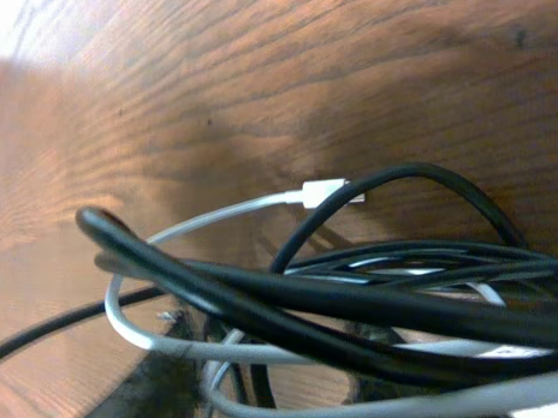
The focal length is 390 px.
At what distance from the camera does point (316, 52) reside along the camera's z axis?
0.16m

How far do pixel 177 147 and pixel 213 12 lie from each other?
0.08m

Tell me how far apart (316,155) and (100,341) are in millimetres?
252

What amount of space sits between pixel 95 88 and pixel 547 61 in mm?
301

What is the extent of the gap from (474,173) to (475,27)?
0.147 feet

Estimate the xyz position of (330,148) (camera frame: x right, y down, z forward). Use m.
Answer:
(0.020, -0.024, 0.157)

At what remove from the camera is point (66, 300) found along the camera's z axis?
0.36 m

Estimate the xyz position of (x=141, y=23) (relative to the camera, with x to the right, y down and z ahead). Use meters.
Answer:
(-0.092, -0.125, 0.256)

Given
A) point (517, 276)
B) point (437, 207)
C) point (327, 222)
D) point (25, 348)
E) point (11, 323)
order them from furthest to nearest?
point (11, 323) > point (25, 348) > point (327, 222) > point (437, 207) > point (517, 276)

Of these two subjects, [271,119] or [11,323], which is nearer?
[271,119]

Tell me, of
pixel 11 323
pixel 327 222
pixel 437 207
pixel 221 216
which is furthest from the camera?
pixel 11 323

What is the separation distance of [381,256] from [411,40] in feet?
0.24

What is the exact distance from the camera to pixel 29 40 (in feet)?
1.40

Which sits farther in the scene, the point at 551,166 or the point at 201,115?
the point at 201,115

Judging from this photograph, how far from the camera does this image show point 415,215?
0.440 feet

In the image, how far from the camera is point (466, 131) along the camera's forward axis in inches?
4.84

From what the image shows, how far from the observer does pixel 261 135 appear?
7.18 inches

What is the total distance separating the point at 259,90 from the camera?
0.600 ft

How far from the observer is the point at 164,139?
0.24 m

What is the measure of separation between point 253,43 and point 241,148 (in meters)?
0.05

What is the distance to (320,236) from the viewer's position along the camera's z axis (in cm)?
16.1

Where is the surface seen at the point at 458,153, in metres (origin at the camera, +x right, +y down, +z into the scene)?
(0.056, -0.018, 0.125)

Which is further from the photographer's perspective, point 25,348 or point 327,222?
point 25,348
